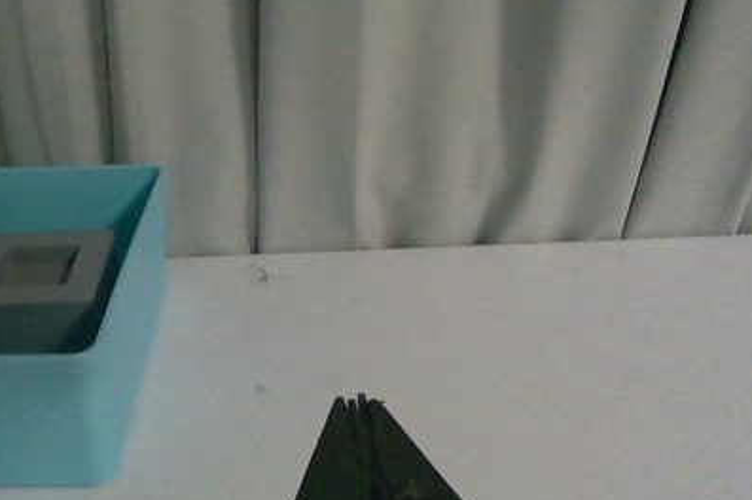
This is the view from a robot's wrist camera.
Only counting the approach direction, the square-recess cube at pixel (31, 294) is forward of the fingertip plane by 31 centimeters.
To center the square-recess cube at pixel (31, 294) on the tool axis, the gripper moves 16 centimeters to the left and 19 centimeters down.
